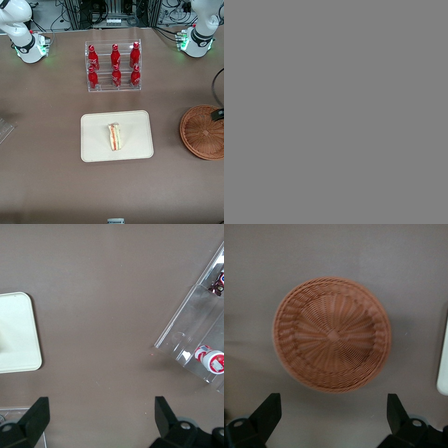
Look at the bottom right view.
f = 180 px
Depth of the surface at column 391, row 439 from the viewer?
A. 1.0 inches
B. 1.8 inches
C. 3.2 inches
C.
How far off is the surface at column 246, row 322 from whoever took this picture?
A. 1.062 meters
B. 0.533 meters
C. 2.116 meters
B.
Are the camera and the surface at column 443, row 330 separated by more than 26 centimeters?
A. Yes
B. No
A.
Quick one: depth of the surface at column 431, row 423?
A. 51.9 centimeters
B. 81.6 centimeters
A.
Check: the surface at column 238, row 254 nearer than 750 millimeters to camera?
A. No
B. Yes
B.
